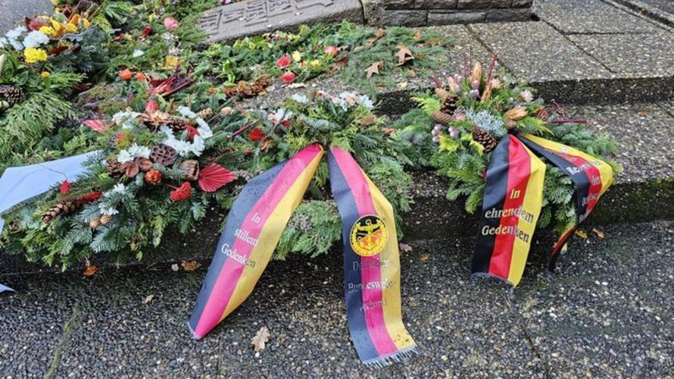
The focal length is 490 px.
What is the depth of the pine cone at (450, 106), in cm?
251.8
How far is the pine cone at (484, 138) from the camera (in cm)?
232.4
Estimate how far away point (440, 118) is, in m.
2.463
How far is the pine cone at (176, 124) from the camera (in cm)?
239.1
